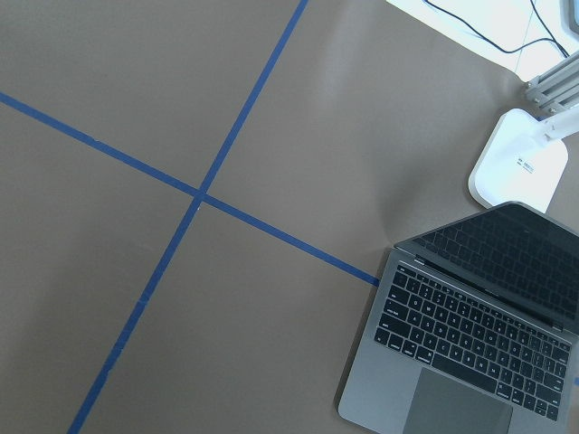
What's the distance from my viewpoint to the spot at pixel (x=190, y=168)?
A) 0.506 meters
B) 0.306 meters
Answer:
A) 0.506 meters
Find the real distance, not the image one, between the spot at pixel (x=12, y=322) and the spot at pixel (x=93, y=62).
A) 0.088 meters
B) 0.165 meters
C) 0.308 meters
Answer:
C) 0.308 meters
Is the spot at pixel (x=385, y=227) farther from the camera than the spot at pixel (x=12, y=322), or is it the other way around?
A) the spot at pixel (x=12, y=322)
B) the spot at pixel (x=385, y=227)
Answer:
B) the spot at pixel (x=385, y=227)
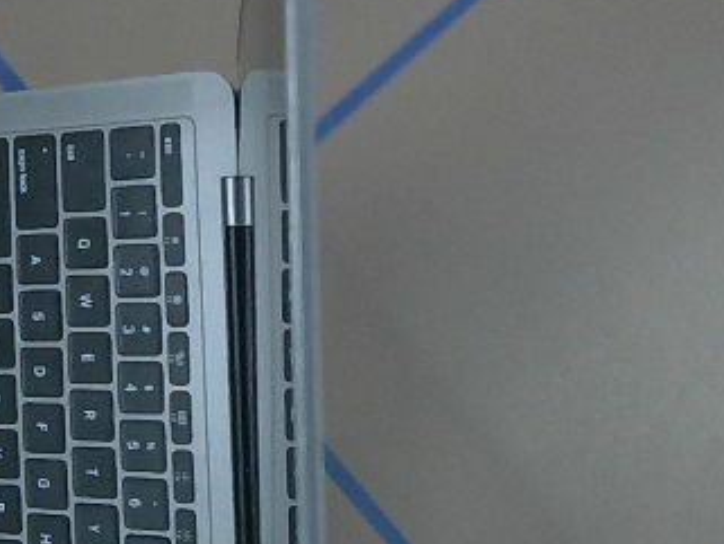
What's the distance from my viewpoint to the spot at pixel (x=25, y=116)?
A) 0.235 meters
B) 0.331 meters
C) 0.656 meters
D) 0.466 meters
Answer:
B) 0.331 meters
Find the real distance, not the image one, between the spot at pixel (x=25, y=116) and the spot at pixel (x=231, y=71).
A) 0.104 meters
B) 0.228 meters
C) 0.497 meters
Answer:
B) 0.228 meters
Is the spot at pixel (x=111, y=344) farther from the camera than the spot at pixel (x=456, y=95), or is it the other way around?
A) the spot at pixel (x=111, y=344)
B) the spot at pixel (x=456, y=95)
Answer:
B) the spot at pixel (x=456, y=95)
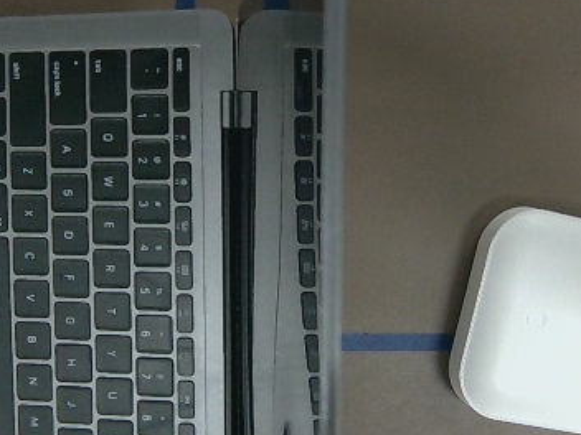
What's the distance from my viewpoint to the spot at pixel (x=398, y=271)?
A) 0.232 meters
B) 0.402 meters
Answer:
B) 0.402 meters
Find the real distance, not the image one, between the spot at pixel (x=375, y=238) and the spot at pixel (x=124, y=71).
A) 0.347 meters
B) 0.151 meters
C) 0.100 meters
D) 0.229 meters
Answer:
B) 0.151 meters
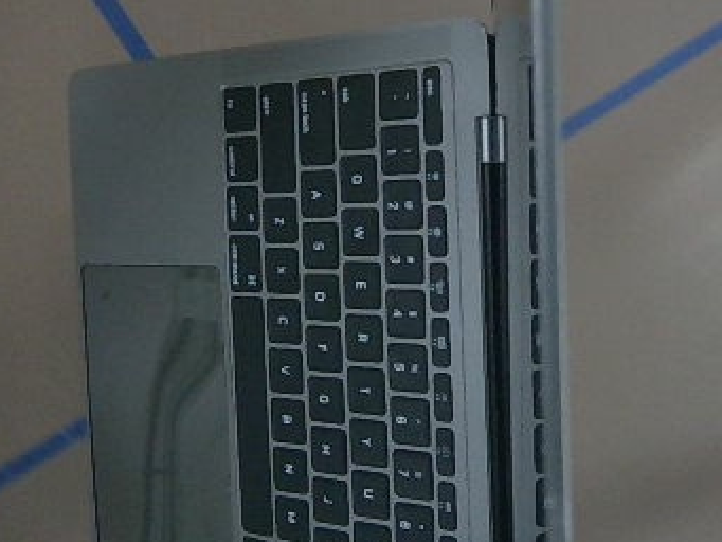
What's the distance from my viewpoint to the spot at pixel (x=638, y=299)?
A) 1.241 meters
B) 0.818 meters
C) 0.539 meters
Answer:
C) 0.539 meters
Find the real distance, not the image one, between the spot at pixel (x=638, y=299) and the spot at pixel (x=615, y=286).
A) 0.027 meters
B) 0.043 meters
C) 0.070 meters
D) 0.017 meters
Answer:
D) 0.017 meters
